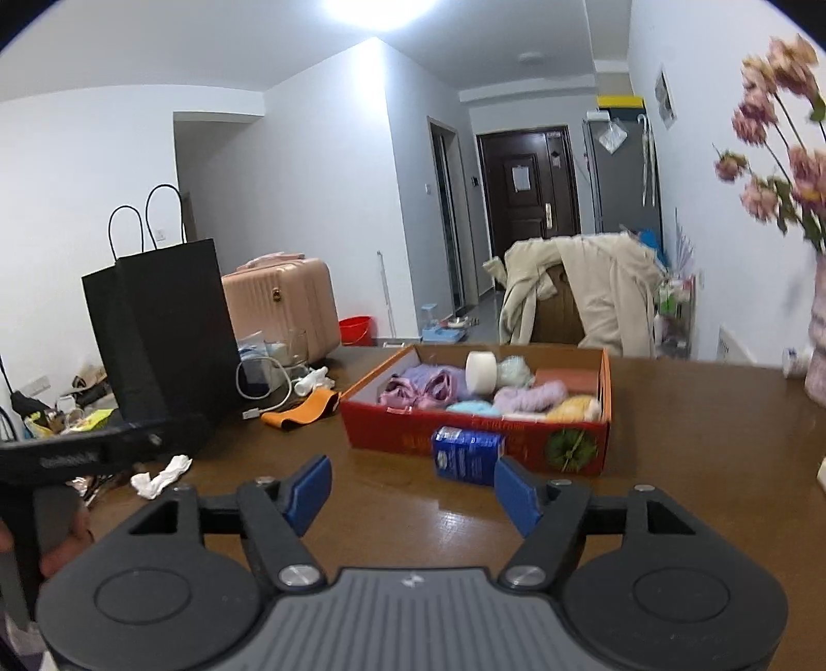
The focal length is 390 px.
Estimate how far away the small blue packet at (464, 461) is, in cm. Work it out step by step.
Real size ~ 5.9 cm
Edge pixels: (461, 482), (469, 429)
Apparent size = sqrt((469 - 461)**2 + (482 - 429)**2) = 54 px
Distance = focal length * real size / apparent size = 390 * 5.9 / 54 = 42.6 cm
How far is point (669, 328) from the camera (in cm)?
179.0
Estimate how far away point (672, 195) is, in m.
1.85
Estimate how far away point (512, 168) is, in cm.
418.8
